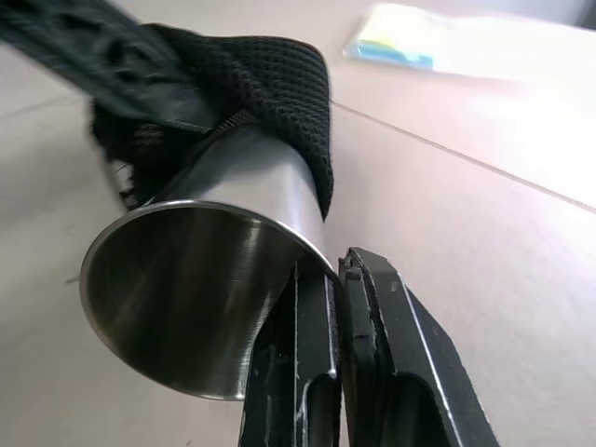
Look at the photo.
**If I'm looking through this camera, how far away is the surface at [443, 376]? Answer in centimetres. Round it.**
About 6 centimetres

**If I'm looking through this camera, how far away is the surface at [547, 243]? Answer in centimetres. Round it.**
About 19 centimetres

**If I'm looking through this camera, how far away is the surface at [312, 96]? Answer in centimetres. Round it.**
About 12 centimetres

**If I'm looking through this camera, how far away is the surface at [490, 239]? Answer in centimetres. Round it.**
About 19 centimetres

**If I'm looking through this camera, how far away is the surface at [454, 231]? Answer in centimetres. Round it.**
About 19 centimetres

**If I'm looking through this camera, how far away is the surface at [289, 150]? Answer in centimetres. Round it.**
About 11 centimetres

